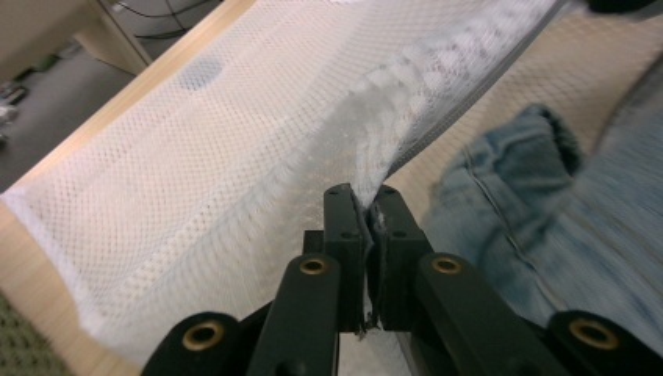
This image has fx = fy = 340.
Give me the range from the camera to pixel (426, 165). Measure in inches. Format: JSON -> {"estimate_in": 9.6}
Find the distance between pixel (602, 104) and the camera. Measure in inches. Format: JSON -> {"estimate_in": 9.4}
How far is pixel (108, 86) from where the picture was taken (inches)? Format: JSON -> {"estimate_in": 68.5}
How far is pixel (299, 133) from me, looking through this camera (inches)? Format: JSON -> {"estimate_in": 11.2}
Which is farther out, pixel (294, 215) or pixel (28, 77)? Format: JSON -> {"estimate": "pixel (28, 77)"}
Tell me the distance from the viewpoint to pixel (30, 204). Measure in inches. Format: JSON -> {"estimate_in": 11.8}
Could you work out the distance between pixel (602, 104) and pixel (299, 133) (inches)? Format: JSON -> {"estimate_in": 8.8}
